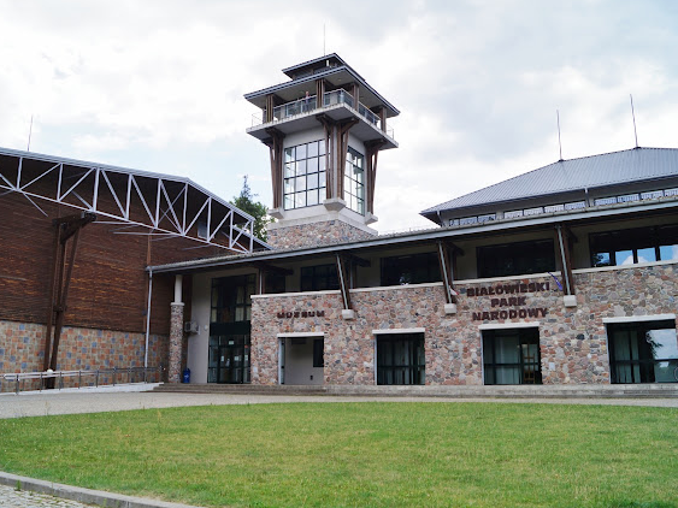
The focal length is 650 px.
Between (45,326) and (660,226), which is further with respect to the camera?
(45,326)

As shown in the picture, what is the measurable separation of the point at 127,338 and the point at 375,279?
11.7m

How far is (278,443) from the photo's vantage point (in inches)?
383

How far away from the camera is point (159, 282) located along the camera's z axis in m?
31.1

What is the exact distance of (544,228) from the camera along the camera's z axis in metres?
21.1

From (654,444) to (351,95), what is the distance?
92.7ft

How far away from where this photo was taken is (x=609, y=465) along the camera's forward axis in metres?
7.50

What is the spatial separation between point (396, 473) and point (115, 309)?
945 inches

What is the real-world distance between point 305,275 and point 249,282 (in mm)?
3174

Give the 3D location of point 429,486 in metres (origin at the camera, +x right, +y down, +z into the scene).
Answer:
(0.91, 2.36, 6.58)

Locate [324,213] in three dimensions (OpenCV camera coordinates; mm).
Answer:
(-769, -2132, 34148)

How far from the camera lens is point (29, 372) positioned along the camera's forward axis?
24993 millimetres

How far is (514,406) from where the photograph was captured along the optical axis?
1470cm

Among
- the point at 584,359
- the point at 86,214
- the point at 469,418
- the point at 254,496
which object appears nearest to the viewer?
the point at 254,496

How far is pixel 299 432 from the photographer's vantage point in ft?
35.7

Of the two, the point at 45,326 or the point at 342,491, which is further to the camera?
the point at 45,326

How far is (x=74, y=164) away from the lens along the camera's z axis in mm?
25117

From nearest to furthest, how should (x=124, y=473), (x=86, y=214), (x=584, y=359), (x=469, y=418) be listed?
(x=124, y=473) < (x=469, y=418) < (x=584, y=359) < (x=86, y=214)

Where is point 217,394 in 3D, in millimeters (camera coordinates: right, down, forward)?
(-4651, 5362, 24602)

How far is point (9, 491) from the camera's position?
6829 mm

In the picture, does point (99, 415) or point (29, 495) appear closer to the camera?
point (29, 495)

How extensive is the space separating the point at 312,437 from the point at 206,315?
22362mm

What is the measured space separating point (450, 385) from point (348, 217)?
48.7 feet
